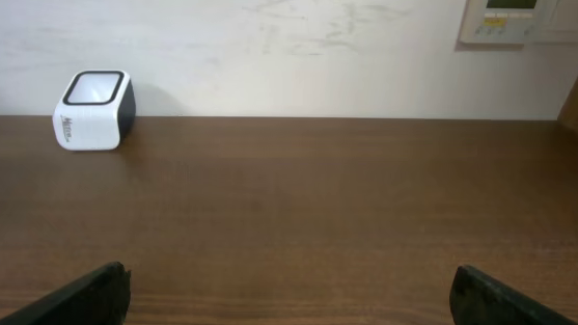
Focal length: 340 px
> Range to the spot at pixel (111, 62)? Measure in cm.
It's about 57.1 cm away.
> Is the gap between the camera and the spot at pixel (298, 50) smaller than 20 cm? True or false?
false
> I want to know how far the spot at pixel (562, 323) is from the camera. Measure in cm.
Approximately 6.3 cm.
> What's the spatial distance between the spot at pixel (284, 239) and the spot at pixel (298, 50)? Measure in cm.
It comes to 35.1 cm.
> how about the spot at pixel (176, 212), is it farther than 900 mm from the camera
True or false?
false
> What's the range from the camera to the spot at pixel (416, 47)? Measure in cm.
I'd say 57.3 cm.
